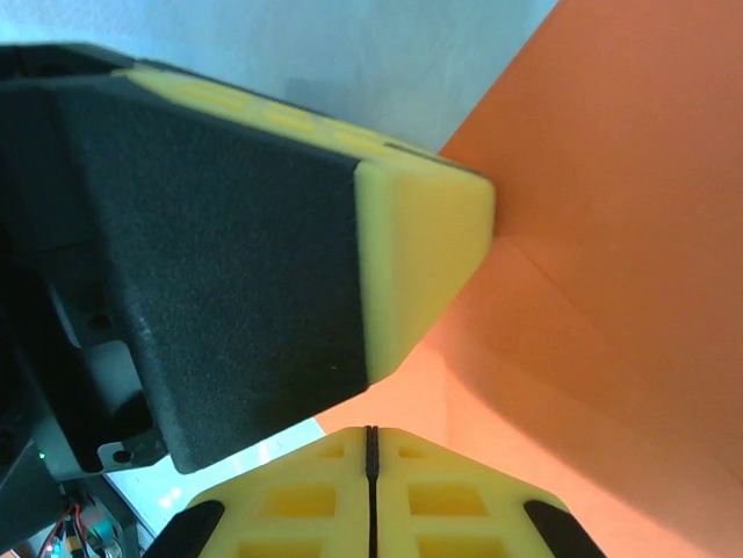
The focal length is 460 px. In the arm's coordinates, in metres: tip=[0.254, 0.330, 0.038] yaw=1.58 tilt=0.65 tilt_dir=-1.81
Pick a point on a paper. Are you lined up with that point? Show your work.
Paper: at (604, 267)
Where the gripper would land if lowered vertically: (440, 391)
Error right in the image ≈ 0.032 m
Error up in the image ≈ 0.038 m
Image right, in the arm's axes = (cos(yaw), sin(yaw)) = (cos(1.58), sin(1.58)) = (-0.009, 1.000)
Image up, in the arm's axes = (-sin(yaw), cos(yaw)) = (-1.000, -0.009)
Move = error right × image right + error up × image up = 0.032 × (-0.009, 1.000) + 0.038 × (-1.000, -0.009) = (-0.038, 0.032) m
New position = tip + move = (0.254, 0.330) + (-0.038, 0.032) = (0.216, 0.362) m
Length of the move = √((-0.038)² + 0.032²) = 0.050 m
Lined up (within 0.02 m)? 0.050 ≥ 0.02, so no
